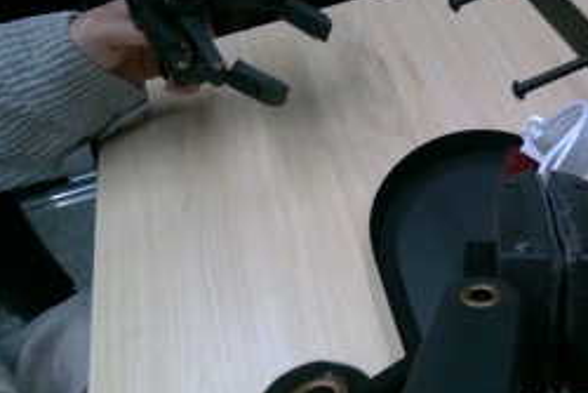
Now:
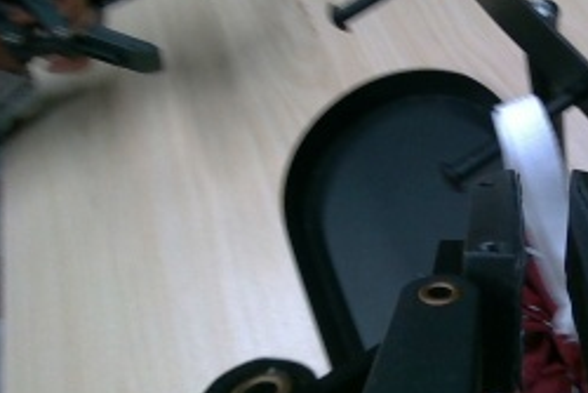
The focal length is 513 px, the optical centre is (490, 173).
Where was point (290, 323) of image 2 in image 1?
[362, 333]
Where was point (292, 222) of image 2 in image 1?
[375, 249]
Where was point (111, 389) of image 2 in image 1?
[194, 375]
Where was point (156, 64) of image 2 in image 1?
[282, 100]
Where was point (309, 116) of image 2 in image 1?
[386, 158]
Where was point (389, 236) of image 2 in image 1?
[456, 268]
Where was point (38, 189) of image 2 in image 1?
[131, 189]
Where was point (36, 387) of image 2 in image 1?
[123, 365]
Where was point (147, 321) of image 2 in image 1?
[229, 317]
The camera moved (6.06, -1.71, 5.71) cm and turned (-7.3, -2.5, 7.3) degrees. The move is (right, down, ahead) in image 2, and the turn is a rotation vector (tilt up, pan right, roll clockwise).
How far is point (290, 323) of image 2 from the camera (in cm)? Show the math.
Same point in image 1: (362, 333)
Lens distortion: small
Without the rotation = (362, 333) rotated by (7.3, 2.5, -7.3) degrees = (406, 276)
Parallax in x = 406 - 290 = 116 px
Pixels from centre = 406 - 490 = -84 px
Depth = (focal length * move right - pixels from centre * move ahead) / parallax = (513 * 6.06 - (-84) * 5.71) / 116 = (3108.78 - (-479.64)) / 116 = 3588.42 / 116 = 30.9 cm
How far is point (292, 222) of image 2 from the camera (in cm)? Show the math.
Same point in image 1: (375, 249)
Lens distortion: small
Without the rotation = (375, 249) rotated by (7.3, 2.5, -7.3) degrees = (406, 195)
Parallax in x = 406 - 292 = 114 px
Pixels from centre = 406 - 490 = -84 px
Depth = (focal length * move right - pixels from centre * move ahead) / parallax = (513 * 6.06 - (-84) * 5.71) / 114 = (3108.78 - (-479.64)) / 114 = 3588.42 / 114 = 31.5 cm
